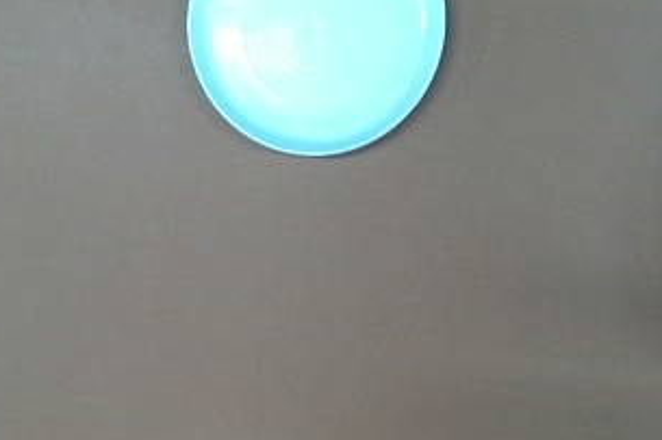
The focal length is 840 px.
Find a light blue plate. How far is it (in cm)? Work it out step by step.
Location: (317, 5)
Endpoints: (187, 21), (443, 21)
Apparent span = 443 - 187 = 256 px
True span ~ 18.4 cm
Distance from the camera = focal length * true span / apparent span = 840 * 18.4 / 256 = 60.4 cm
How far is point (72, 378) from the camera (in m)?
0.690
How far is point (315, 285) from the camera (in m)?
0.656
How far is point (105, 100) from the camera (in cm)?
64.5
